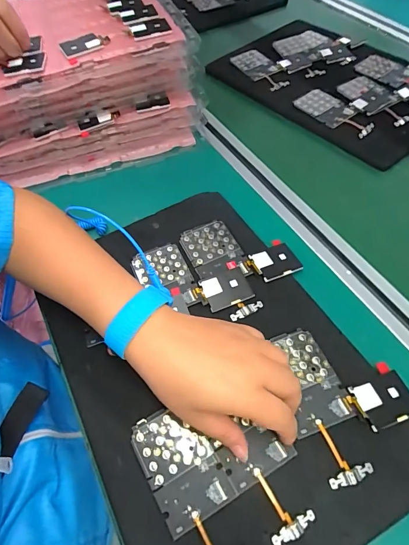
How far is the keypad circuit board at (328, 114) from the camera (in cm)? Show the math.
Edge pixels: (301, 96), (371, 132)
True size ≈ 11.5 cm
Size in pixels = √((371 − 301)² + (132 − 96)²) = 79 px
Focal length ≈ 340 px
Distance from the camera = focal length × true size ÷ size in pixels = 340 × 11.5 ÷ 79 = 49.5 cm
